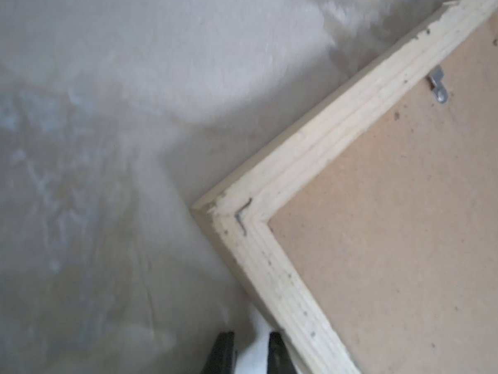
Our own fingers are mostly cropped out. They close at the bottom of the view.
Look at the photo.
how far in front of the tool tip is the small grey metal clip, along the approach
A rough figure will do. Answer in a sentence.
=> The remaining forward travel before the fingers are even with the small grey metal clip is 8 cm.
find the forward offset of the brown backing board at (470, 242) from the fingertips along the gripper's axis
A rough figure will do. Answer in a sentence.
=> The forward distance from the fingertips along the tool axis to the brown backing board is 5 cm.
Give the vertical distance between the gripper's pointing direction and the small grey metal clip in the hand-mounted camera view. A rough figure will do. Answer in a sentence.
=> For the arm to point straight at the small grey metal clip, its up/down shift in the gripper's own frame is 7 cm up.
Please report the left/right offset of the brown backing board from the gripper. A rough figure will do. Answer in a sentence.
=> The lateral move that lines the hand up with the brown backing board is 11 cm right.
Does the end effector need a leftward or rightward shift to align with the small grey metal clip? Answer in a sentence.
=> Compared with the jaws, the small grey metal clip is off to the right.
